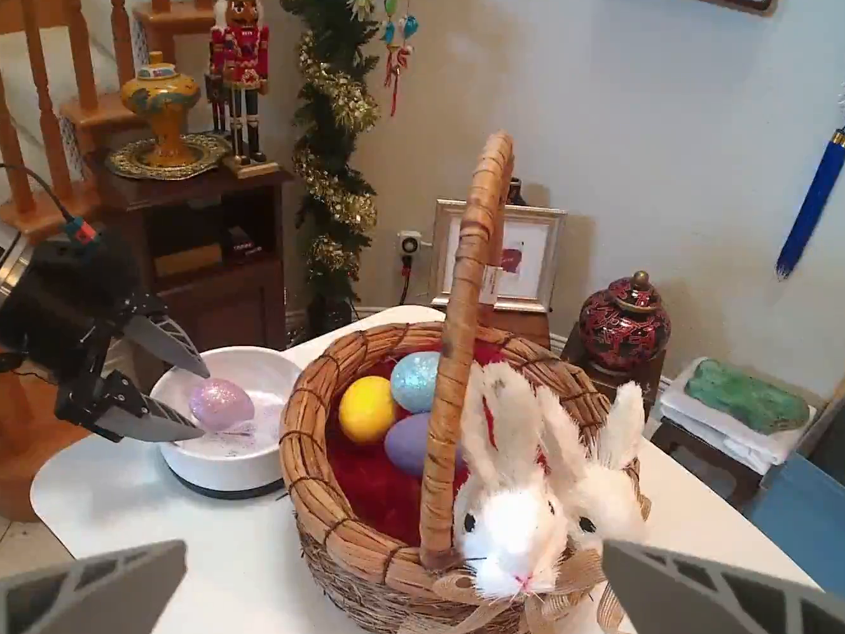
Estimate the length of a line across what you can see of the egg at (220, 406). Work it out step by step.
Actual size ~ 4.9 cm
Edges: (202, 380), (238, 430)
Size in the image = sqrt((238 - 202)**2 + (430 - 380)**2) = 62 px
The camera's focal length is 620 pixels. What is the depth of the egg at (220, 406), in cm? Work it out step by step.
Depth = focal length * actual size / size in the image = 620 * 4.9 / 62 = 49.0 cm
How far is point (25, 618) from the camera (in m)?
0.075
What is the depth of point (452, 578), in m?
0.300
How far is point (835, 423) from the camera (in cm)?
145.6
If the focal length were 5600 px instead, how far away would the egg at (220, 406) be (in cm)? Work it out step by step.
Depth = focal length * actual size / size in the image = 5600 * 4.9 / 62 = 442.6 cm
